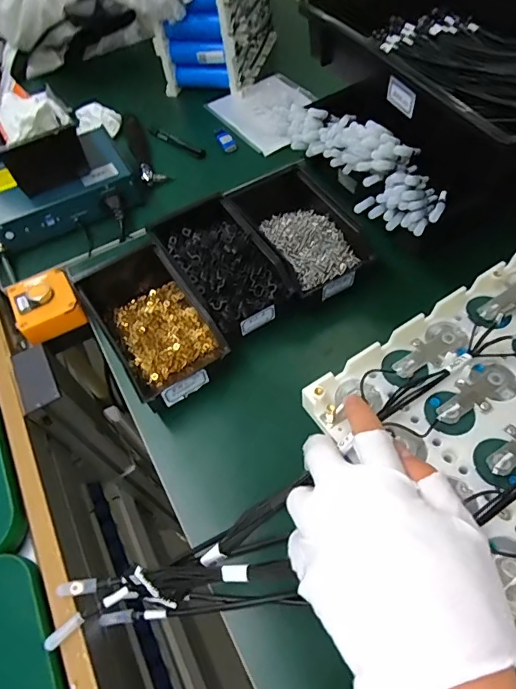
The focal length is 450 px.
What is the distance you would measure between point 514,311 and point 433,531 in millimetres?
199

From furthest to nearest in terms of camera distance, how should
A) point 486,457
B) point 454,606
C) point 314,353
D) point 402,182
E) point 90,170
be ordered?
1. point 90,170
2. point 314,353
3. point 402,182
4. point 486,457
5. point 454,606

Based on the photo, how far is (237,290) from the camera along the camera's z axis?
500 mm

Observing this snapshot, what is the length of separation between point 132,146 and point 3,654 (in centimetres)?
81.9

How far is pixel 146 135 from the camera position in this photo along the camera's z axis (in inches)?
30.53

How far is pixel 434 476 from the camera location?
0.250 meters

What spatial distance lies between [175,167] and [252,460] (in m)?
0.501

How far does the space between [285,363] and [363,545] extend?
30.1 centimetres

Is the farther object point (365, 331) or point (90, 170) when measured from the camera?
point (90, 170)

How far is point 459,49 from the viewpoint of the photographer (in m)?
0.622

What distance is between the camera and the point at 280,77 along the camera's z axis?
33.81 inches

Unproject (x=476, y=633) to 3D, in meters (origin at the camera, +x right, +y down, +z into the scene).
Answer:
(0.093, 0.123, 0.192)

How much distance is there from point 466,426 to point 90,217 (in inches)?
22.25

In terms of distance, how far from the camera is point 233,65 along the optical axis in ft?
2.595

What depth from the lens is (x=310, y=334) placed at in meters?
0.522

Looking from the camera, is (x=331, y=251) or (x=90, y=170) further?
(x=90, y=170)

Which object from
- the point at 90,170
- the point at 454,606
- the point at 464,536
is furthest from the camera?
the point at 90,170

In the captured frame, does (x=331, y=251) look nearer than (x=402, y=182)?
No

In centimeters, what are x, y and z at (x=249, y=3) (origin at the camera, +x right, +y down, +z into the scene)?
(-1.6, -60.8, 80.8)

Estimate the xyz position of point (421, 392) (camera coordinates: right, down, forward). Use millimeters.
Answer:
(113, 33, 311)

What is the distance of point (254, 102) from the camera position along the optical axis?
81.2 cm

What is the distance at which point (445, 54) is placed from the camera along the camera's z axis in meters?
0.619

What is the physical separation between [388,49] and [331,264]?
1.247 feet
